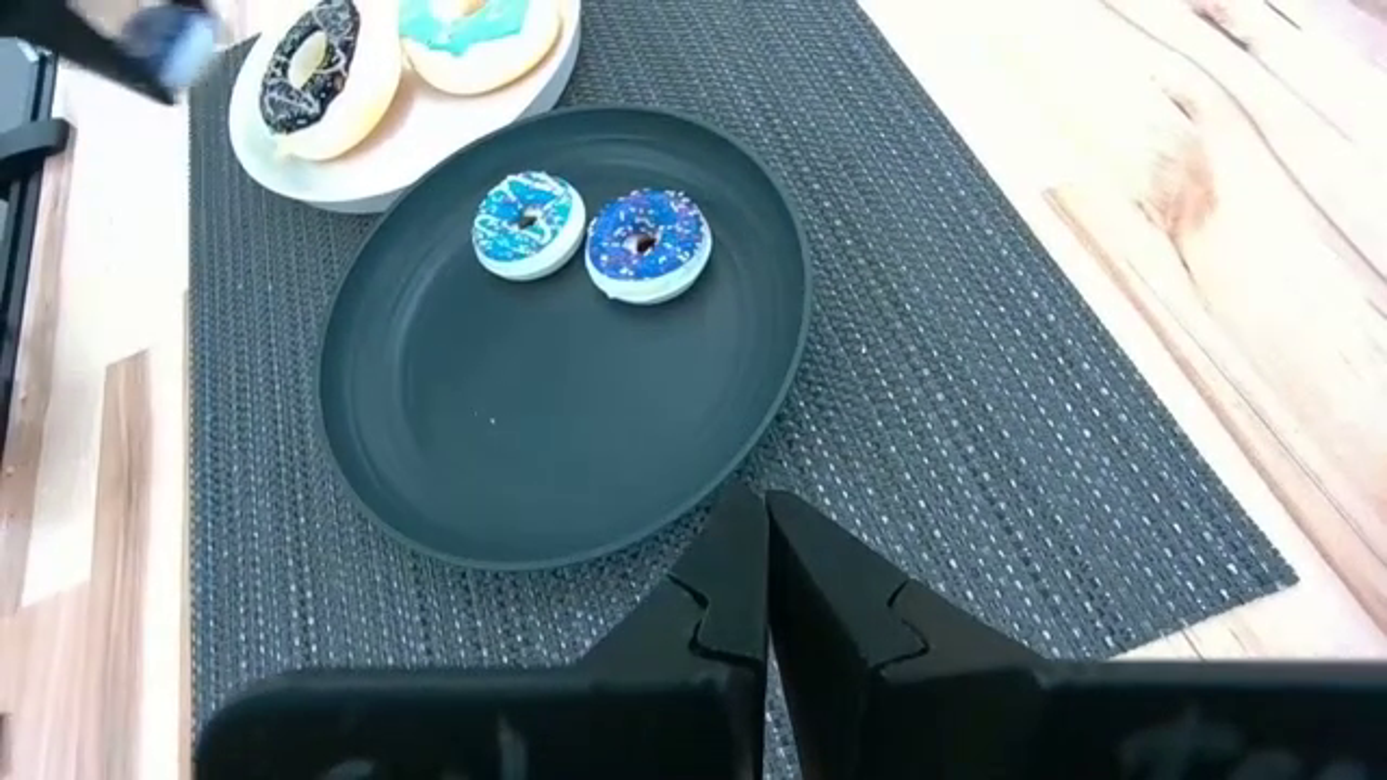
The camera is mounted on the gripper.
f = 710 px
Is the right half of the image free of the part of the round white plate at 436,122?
Yes.
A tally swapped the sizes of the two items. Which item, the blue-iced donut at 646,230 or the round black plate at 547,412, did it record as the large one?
The blue-iced donut.
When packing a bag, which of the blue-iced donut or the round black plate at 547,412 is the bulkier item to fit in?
The round black plate.
